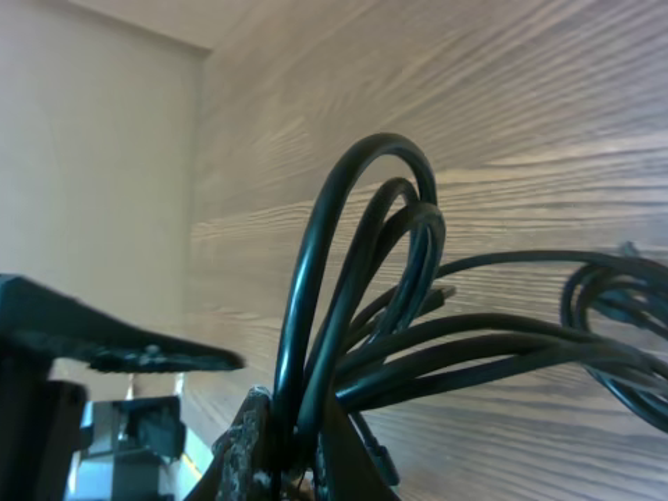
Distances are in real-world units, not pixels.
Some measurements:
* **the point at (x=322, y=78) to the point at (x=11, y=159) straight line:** 59.2 centimetres
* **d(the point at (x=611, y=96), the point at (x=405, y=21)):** 23.6 centimetres
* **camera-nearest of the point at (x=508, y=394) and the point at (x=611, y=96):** The point at (x=611, y=96)
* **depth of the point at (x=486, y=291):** 36.2 centimetres
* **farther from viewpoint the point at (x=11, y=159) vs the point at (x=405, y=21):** The point at (x=11, y=159)
